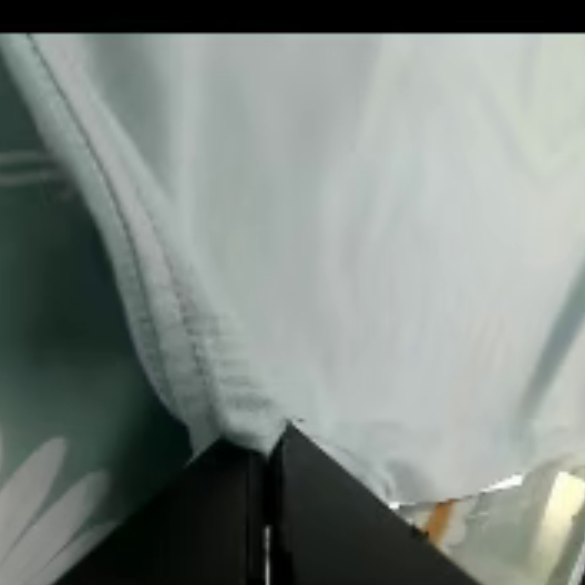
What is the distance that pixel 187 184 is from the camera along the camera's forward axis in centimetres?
20.4

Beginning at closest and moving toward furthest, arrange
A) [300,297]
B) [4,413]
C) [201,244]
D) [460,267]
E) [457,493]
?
[4,413] → [201,244] → [300,297] → [460,267] → [457,493]

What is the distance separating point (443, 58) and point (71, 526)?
0.198 metres

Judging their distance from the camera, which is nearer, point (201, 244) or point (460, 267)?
point (201, 244)

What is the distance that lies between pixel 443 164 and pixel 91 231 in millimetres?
171

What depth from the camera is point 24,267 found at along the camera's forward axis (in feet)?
0.551

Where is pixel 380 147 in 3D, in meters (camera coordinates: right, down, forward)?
(0.030, -0.049, 0.272)

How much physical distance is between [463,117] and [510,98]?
0.040 metres

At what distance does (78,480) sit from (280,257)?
3.54 inches

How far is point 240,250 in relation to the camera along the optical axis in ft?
0.752

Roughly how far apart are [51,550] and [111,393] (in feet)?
0.141

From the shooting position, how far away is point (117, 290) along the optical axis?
192 mm

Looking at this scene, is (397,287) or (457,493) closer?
(397,287)

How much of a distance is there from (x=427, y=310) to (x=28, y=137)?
0.216m

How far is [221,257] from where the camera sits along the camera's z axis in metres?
0.223

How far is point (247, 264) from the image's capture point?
234mm

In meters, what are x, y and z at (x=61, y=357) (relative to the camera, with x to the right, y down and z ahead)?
(-0.053, 0.015, 0.183)

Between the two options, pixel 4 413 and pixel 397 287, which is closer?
pixel 4 413

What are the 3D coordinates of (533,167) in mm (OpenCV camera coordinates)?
(115, -59, 385)

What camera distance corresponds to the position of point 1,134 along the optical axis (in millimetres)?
155

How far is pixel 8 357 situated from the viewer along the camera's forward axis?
0.171 meters

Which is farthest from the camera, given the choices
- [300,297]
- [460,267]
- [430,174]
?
[460,267]

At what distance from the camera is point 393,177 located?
0.285 metres
